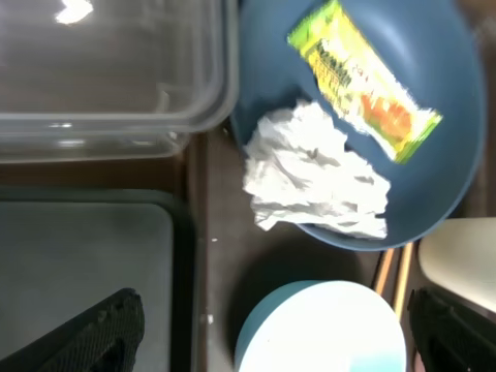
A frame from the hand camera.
Should the robot move its gripper left or right to line up with the yellow-green snack wrapper at (369, 98)?
right
In terms of horizontal position, is the bowl at (414, 31) to the right of the gripper?
yes
Image question: is the bowl at (414, 31) up or down from the yellow-green snack wrapper at (369, 98)?
up
Can you tell me whether moving the gripper 400 mm forward would leave its fingertips short of the yellow-green snack wrapper at (369, 98)?
no
